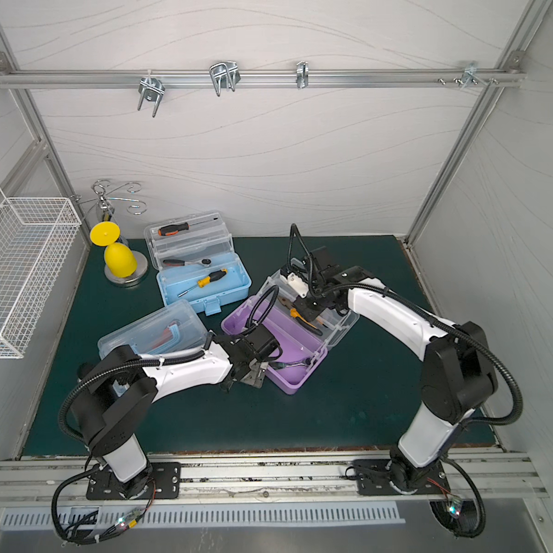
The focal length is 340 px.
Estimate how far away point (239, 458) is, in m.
0.786
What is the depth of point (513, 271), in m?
0.827
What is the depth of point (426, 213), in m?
1.157
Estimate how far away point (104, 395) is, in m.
0.476
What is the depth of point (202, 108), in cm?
89.1
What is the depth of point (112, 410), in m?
0.449
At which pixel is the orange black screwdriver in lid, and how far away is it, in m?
(166, 231), 1.059 m
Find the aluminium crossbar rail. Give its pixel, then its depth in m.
(254, 77), 0.799 m
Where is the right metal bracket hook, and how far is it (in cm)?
(470, 73), 78.5 cm
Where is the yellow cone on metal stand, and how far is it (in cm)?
(123, 265), 96.8 cm
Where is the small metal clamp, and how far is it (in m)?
(302, 76), 0.805 m
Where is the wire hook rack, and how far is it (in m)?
(106, 199), 0.920 m
